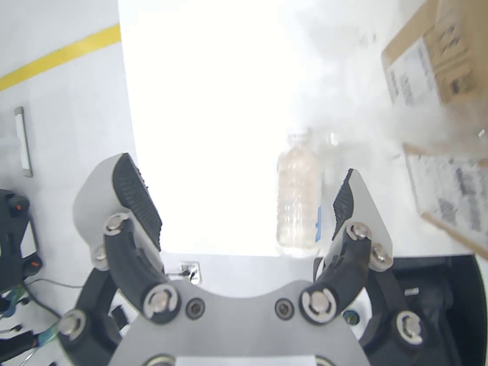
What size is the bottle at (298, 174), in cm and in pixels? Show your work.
True span ≈ 20.5 cm
Edges: (298, 257), (299, 129)
Span in the image = √((299 - 298)² + (257 - 129)²) = 128 px
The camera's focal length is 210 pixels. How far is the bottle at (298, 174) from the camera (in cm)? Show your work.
Depth = focal length × true span / span in the image = 210 × 20.5 / 128 = 33.6 cm
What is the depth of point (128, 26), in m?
0.38
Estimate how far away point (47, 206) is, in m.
1.35
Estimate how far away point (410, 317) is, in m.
0.07
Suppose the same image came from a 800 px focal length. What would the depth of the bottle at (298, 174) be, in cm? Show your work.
Depth = focal length × true span / span in the image = 800 × 20.5 / 128 = 128.1 cm
